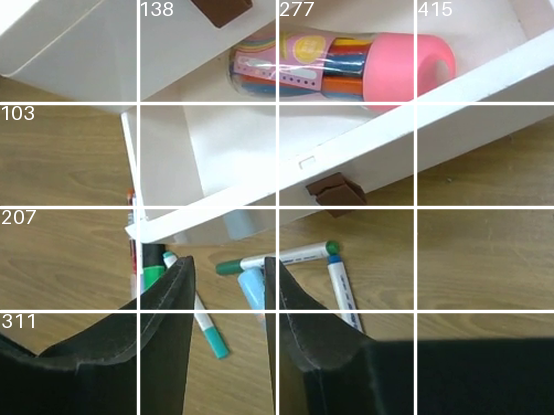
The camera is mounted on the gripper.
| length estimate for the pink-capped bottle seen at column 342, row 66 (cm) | 13.1 |
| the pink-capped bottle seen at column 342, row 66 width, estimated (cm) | 3.5 |
